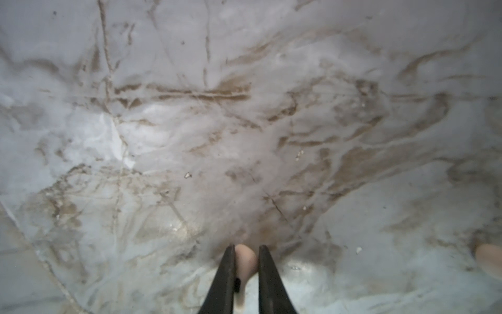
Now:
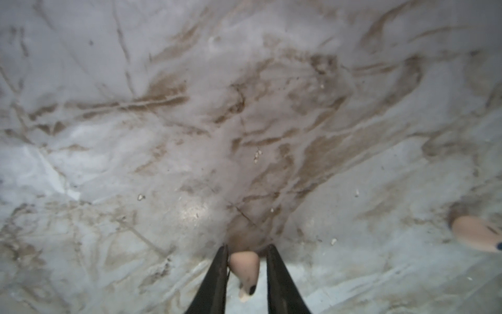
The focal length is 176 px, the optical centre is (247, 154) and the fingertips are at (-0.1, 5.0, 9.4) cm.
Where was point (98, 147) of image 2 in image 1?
[163, 124]
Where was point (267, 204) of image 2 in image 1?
[301, 201]
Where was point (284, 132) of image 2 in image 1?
[326, 138]
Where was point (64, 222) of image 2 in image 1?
[111, 187]
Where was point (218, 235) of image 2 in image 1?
[249, 225]
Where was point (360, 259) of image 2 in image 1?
[383, 274]
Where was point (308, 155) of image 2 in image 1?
[344, 162]
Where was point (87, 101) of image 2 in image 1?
[166, 86]
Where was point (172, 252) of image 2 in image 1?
[202, 235]
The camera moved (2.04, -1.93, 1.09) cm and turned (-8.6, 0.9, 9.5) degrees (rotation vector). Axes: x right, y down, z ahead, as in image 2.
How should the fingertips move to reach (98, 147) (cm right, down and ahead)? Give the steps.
Match in image 1: (163, 124)
Lens distortion: small
Without the rotation = (163, 124) rotated by (8.6, -0.9, -9.5) degrees = (151, 111)
Parallax in x = 151 - 98 = 53 px
Pixels from centre = 151 - 247 = -96 px
Depth = (focal length * move right - pixels from centre * move ahead) / parallax = (176 * 2.04 - (-96) * 1.09) / 53 = (359.04 - (-104.64)) / 53 = 463.68 / 53 = 8.7 cm
Right of the camera = (x - centre x) * depth / focal length = (98 - 247) * 8.7 / 176 = -7.4 cm
Down from the camera = (y - centre y) * depth / focal length = (147 - 154) * 8.7 / 176 = -0.3 cm
Offset = (right, down, depth) - fingertips = (-7.4, -0.3, 8.7) - (-0.1, 5.0, 9.4) = (-7.3, -5.3, -0.7) cm
Between the fingers? no
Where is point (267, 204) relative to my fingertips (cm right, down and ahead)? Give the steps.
Match in image 1: (301, 201)
Lens distortion: small
Without the rotation = (301, 201) rotated by (8.6, -0.9, -9.5) degrees = (301, 165)
Parallax in y = 165 - 204 = -39 px
Pixels from centre = 165 - 154 = 11 px
Depth = (focal length * move down - pixels from centre * move ahead) / parallax = (176 * (-1.93) - 11 * 1.09) / (-39) = (-339.68 - 11.99) / (-39) = -351.67 / (-39) = 9.0 cm
Right of the camera: about 1.0 cm
Down from the camera: about 2.4 cm
Offset = (right, down, depth) - fingertips = (1.0, 2.4, 9.0) - (-0.1, 5.0, 9.4) = (1.1, -2.6, -0.4) cm
Between the fingers? no
